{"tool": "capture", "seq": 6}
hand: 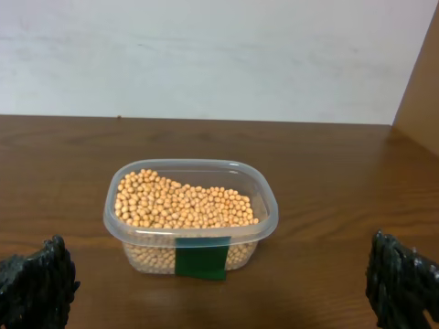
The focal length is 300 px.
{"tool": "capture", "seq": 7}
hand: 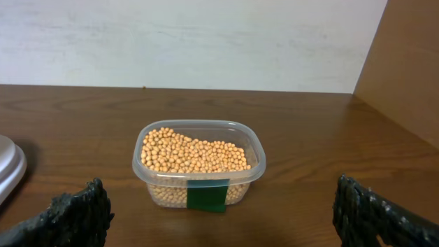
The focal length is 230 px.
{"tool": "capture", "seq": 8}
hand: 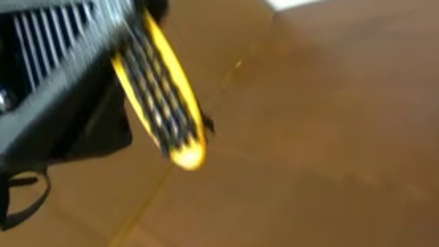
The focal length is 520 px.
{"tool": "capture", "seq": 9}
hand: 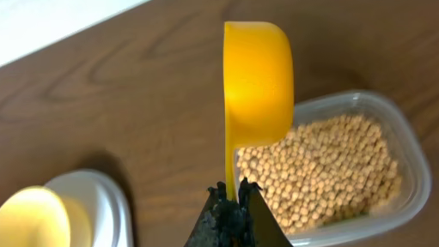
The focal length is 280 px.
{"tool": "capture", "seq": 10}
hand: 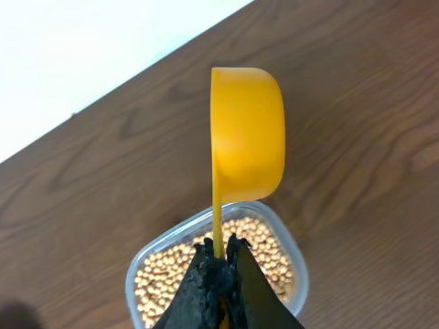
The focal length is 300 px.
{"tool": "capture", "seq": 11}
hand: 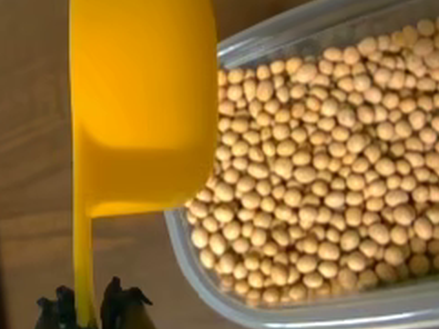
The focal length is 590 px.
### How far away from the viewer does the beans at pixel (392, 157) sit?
Around 24.5 cm

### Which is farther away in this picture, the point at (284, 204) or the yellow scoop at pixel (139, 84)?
The point at (284, 204)

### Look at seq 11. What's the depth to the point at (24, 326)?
Around 34.6 cm

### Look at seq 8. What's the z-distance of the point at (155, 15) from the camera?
Around 14.7 cm

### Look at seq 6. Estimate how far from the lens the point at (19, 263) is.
Around 7.3 cm

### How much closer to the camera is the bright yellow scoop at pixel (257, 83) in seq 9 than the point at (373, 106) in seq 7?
53.7 cm

